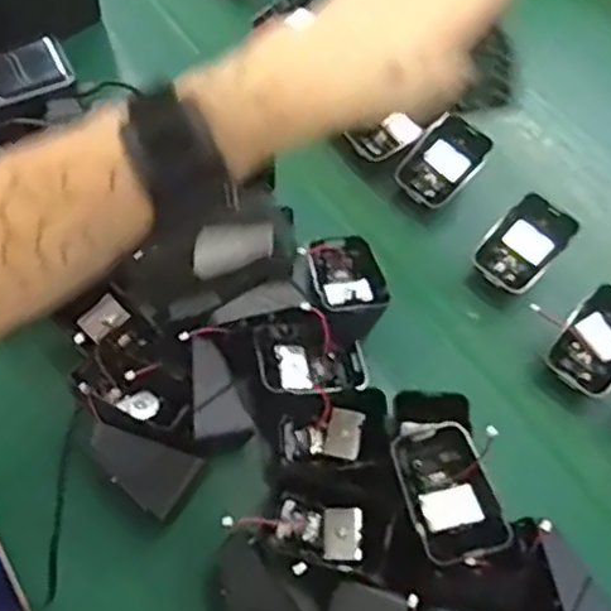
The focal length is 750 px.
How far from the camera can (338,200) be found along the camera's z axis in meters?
0.56

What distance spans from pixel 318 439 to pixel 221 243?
179 millimetres

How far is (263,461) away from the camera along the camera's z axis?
452 millimetres

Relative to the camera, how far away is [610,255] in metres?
0.56

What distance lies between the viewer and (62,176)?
29.4 cm

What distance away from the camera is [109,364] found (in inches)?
17.47

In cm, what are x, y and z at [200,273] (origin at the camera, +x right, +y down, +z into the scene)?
(-4.5, -1.4, 30.9)

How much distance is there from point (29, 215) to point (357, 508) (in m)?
0.24

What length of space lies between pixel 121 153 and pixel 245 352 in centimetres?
18.7

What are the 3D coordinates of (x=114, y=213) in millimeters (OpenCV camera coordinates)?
(-80, -38, 305)

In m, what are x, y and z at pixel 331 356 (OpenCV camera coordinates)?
(0.014, 0.031, 0.475)

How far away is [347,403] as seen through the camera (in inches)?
17.72

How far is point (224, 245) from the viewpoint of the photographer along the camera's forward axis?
0.31 meters

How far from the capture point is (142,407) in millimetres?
426

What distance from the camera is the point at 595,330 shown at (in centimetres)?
50.4

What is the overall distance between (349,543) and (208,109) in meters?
0.24

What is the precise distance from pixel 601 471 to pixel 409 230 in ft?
0.68

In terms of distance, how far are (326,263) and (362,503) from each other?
15.8 cm
